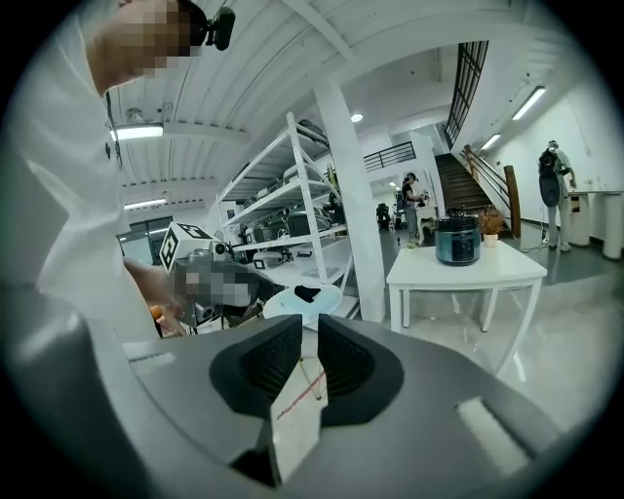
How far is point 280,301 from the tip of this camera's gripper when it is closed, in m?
0.832

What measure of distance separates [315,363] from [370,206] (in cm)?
149.3

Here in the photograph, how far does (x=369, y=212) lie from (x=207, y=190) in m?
4.465

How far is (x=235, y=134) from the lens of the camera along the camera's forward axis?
74.04 inches

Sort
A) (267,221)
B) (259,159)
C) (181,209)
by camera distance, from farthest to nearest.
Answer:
(181,209), (267,221), (259,159)

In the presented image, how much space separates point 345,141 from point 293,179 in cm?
60.8

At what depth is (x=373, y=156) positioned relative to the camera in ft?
20.052

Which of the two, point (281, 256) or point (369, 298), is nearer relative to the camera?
point (369, 298)

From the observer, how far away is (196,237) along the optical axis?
0.639ft

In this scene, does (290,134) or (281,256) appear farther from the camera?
(281,256)

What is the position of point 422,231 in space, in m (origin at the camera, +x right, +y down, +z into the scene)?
(2.350, -0.296, 2.727)

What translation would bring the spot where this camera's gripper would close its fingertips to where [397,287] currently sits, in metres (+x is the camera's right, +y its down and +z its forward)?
(0.435, 0.159, 0.566)

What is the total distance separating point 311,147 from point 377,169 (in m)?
6.281

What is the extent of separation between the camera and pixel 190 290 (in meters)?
0.163

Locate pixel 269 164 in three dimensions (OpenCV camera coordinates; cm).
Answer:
(-47.4, -89.1, 146.8)

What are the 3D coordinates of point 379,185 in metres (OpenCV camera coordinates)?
(3.330, -2.970, 6.684)

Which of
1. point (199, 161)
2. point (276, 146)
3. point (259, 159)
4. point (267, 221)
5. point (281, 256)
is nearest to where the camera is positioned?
point (276, 146)

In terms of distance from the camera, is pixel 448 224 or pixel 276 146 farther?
pixel 276 146

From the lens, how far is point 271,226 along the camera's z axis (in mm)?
1647

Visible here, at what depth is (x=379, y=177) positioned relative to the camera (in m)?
6.179

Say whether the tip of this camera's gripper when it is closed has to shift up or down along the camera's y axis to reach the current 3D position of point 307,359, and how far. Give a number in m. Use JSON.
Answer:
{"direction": "down", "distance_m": 0.941}

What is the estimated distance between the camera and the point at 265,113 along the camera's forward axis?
1.677m

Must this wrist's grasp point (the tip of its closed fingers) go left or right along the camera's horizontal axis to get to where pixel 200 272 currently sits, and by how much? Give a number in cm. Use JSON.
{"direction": "left", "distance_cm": 14.0}

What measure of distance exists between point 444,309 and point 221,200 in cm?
322.3

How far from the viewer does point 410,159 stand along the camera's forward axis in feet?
16.930

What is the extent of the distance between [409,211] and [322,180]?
7.801 ft

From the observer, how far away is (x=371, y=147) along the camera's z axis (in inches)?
236.96
